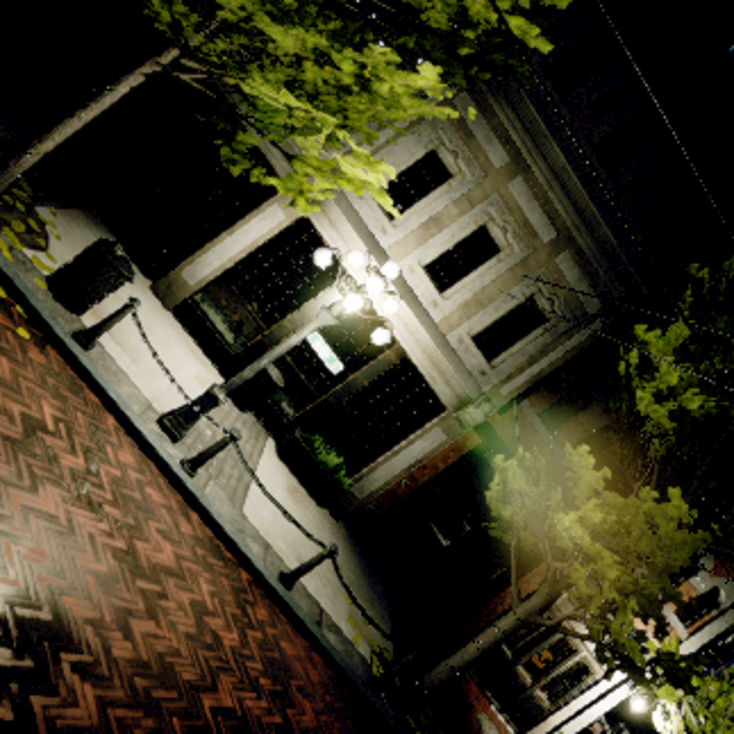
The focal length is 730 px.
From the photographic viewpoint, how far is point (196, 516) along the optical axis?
30.1 ft

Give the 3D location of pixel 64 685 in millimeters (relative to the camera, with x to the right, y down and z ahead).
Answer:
(-2154, 2297, 5467)

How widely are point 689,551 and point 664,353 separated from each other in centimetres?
276

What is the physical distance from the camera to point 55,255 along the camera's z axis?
10287mm

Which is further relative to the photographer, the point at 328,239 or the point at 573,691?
the point at 573,691

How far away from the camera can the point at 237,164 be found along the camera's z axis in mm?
8245

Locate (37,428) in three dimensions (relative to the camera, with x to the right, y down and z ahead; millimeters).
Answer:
(-3161, 594, 7388)

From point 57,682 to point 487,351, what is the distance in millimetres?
9741

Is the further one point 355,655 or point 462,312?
point 462,312

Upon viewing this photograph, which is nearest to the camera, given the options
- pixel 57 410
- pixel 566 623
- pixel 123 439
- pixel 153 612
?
pixel 153 612

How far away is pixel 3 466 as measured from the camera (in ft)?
21.4

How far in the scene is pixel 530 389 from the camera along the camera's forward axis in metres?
13.7

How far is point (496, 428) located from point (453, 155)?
5256mm

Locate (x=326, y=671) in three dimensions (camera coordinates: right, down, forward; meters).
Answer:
(-0.49, 3.96, 9.55)

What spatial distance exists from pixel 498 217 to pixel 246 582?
7705mm

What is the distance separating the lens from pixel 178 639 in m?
7.10

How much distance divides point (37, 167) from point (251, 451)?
5.62 m

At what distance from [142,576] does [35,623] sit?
1.68 metres

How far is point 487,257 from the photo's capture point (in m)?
13.3

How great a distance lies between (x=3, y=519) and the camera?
608cm

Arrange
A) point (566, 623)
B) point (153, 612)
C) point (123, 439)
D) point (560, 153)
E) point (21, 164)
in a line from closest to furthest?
point (153, 612) → point (123, 439) → point (21, 164) → point (560, 153) → point (566, 623)

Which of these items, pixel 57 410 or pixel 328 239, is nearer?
pixel 57 410

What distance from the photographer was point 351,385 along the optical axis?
44.7ft
